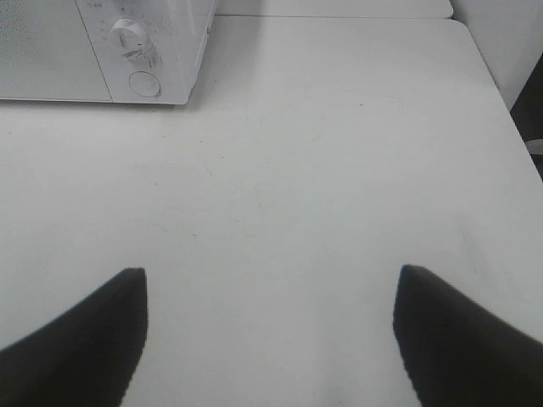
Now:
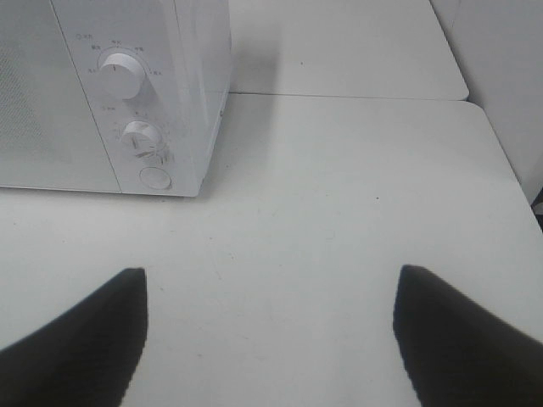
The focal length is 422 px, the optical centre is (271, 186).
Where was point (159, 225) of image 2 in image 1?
[150, 132]
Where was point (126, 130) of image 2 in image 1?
[114, 27]
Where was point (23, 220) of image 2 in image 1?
[17, 129]
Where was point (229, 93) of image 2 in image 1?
[215, 15]
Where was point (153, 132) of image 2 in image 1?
[139, 29]
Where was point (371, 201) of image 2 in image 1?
[355, 108]
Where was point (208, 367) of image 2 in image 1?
[201, 245]
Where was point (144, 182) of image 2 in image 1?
[134, 89]
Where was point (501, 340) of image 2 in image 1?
on the gripper
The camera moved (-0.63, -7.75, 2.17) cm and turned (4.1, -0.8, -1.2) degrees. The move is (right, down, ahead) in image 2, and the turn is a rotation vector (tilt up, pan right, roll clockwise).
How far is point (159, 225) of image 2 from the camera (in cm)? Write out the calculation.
In image 1: (150, 132)
Lens distortion: small
With the camera's turn undone = (150, 132) rotated by (-4.1, 0.8, 1.2) degrees = (158, 160)
Parallax in y = 160 - 225 = -65 px
Pixels from centre = 160 - 186 = -26 px
Depth = (focal length · move down - pixels from centre · move ahead) / parallax = (422 · (-7.75) - (-26) · 2.17) / (-65) = (-3270.5 - (-56.42)) / (-65) = -3214.08 / (-65) = 49.4 cm
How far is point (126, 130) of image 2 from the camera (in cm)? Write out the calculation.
In image 1: (114, 27)
Lens distortion: small
With the camera's turn undone = (114, 27) rotated by (-4.1, 0.8, 1.2) degrees = (127, 58)
Parallax in y = 58 - 130 = -72 px
Pixels from centre = 58 - 186 = -128 px
Depth = (focal length · move down - pixels from centre · move ahead) / parallax = (422 · (-7.75) - (-128) · 2.17) / (-72) = (-3270.5 - (-277.76)) / (-72) = -2992.74 / (-72) = 41.6 cm
